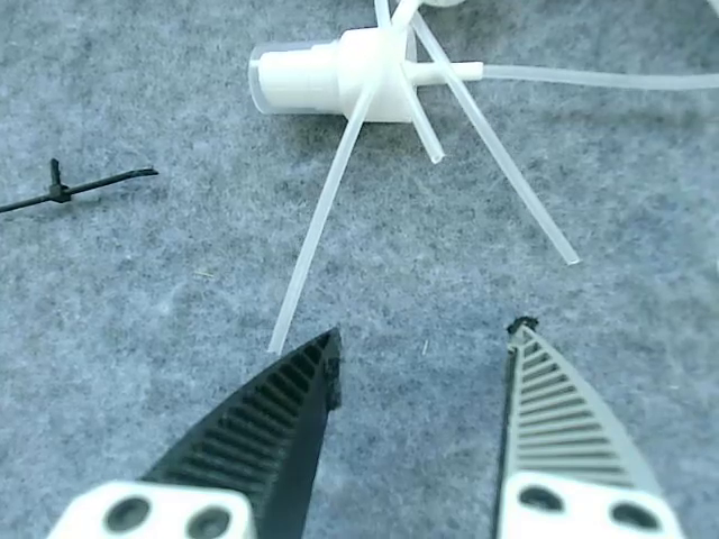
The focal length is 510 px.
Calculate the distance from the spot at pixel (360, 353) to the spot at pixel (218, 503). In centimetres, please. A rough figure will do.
about 7 centimetres
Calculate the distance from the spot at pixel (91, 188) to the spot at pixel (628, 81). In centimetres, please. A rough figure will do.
about 15 centimetres
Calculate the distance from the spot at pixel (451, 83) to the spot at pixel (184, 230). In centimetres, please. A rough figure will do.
about 9 centimetres
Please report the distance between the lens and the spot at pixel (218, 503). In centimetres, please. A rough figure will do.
about 7 centimetres
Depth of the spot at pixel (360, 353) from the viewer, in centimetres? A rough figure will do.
about 14 centimetres
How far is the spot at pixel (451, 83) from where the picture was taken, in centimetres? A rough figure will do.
about 13 centimetres
